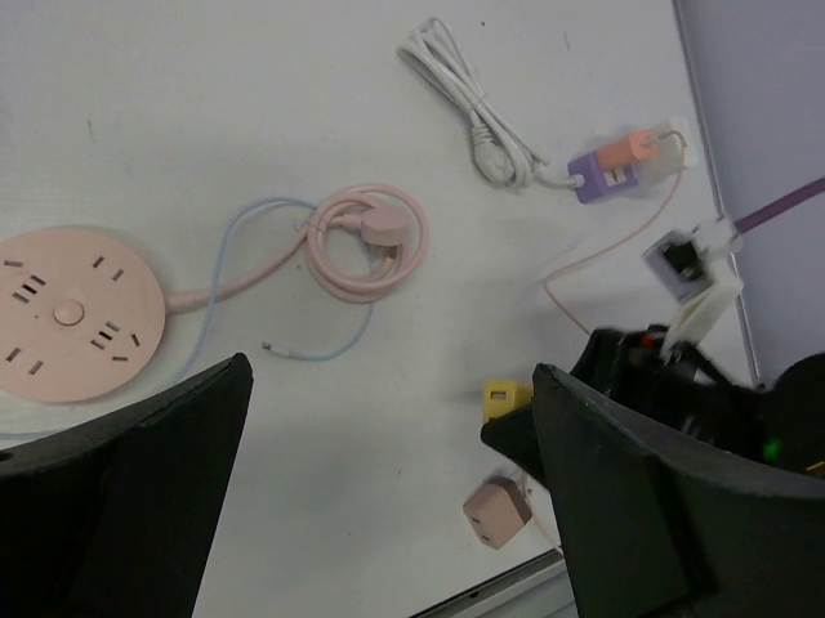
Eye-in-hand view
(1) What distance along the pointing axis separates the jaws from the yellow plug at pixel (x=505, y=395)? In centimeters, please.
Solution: About 9.4 centimeters.
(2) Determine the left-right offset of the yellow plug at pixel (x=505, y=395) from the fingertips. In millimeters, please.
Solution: Roughly 69 millimeters right.
